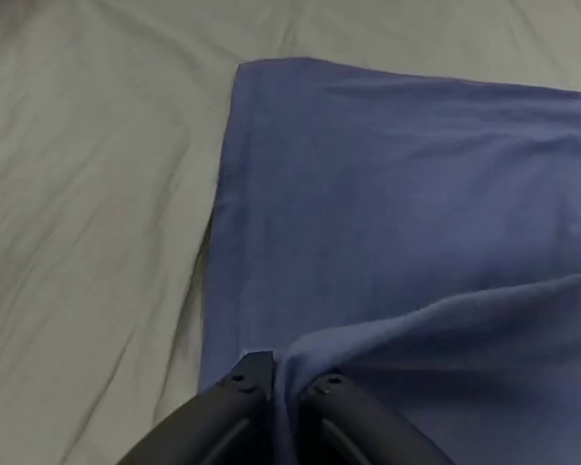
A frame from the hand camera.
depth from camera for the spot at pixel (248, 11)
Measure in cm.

~42.2 cm

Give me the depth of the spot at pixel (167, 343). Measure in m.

~0.202 m

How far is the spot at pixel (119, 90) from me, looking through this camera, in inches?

~12.7 in

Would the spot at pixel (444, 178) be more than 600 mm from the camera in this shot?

Nope

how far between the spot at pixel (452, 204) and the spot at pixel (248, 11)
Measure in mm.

~331 mm

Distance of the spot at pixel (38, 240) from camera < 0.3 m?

Yep

